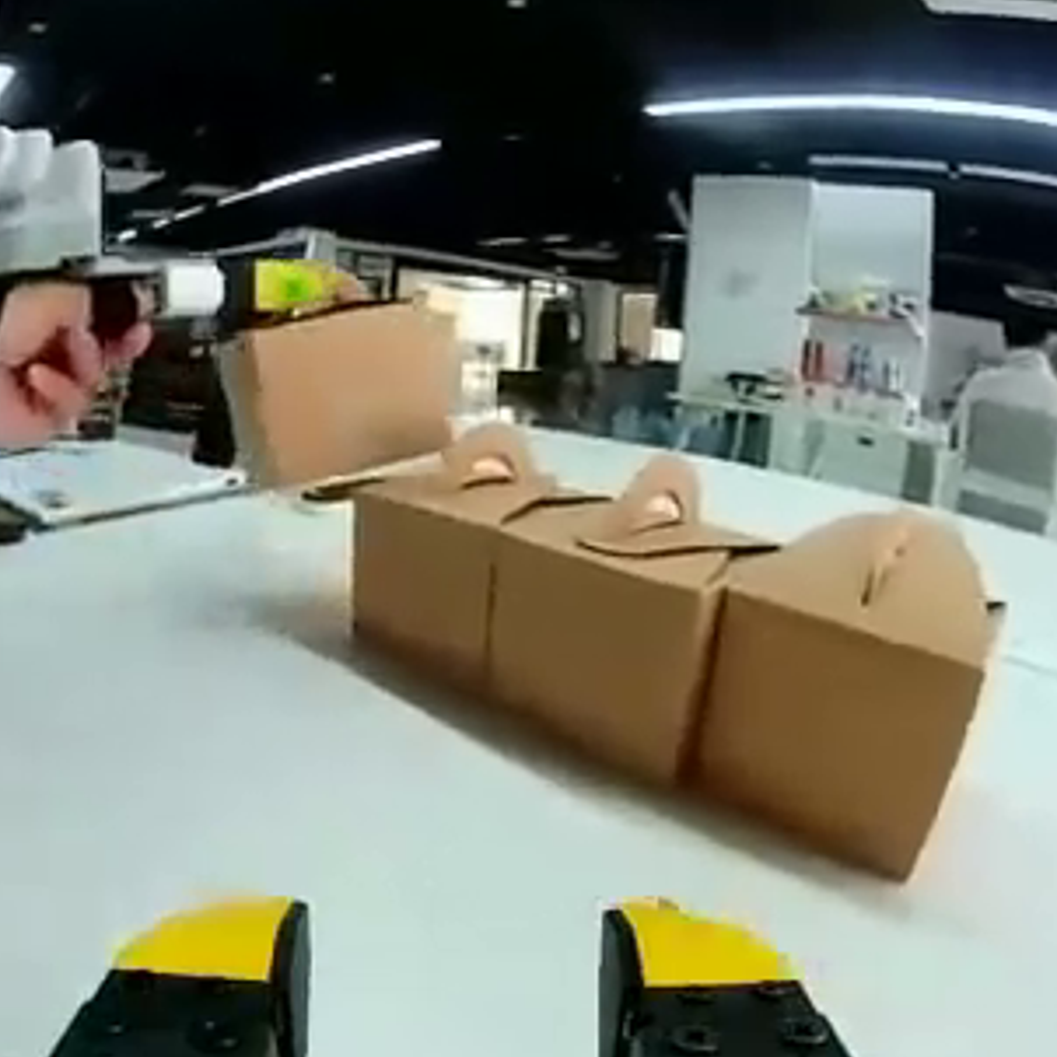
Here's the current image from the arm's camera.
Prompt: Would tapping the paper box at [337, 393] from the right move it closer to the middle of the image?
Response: No.

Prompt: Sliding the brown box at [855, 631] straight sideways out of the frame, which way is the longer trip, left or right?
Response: Left.

